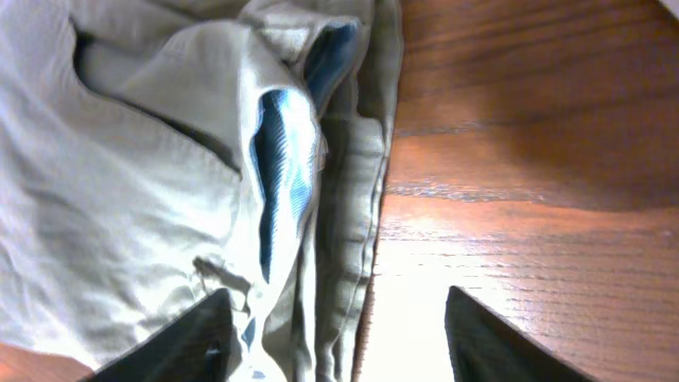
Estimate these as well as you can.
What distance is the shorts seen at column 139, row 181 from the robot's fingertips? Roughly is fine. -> approximately 18 cm
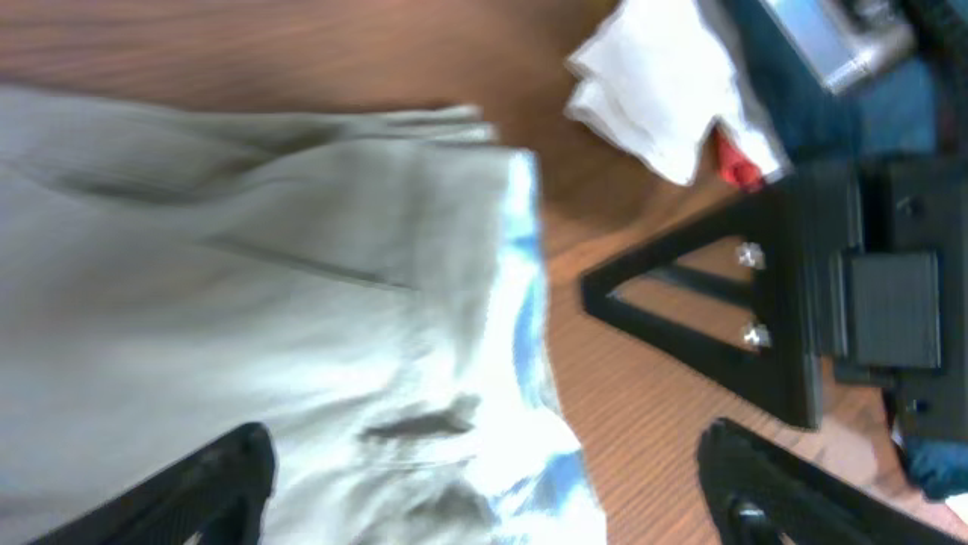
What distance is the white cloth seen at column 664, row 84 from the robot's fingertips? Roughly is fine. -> approximately 31 cm
